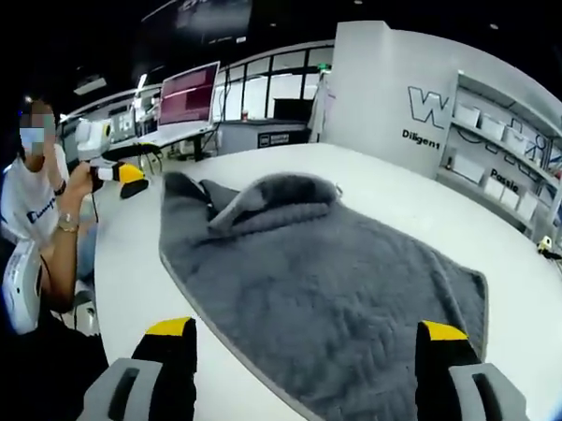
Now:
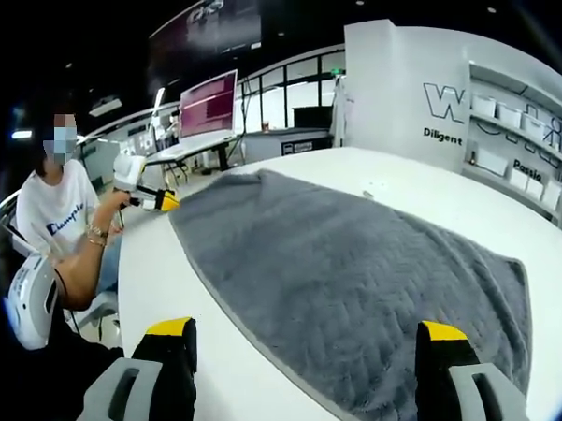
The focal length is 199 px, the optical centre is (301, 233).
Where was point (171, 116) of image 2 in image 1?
[153, 98]
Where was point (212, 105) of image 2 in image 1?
[191, 97]
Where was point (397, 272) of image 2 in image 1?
[351, 278]
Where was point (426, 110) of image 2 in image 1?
[408, 113]
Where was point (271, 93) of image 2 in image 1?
[255, 81]
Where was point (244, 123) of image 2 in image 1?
[223, 111]
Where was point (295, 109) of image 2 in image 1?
[276, 100]
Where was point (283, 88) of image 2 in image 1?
[267, 78]
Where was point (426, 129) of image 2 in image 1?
[405, 131]
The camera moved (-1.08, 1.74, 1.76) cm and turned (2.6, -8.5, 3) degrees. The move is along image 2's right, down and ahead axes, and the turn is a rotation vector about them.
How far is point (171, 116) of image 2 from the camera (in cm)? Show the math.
Match in image 1: (153, 98)
Lens distortion: too large to triangulate
Depth: about 392.3 cm
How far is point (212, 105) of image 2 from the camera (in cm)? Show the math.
Match in image 1: (191, 97)
Lens distortion: too large to triangulate
Depth: about 55.4 cm
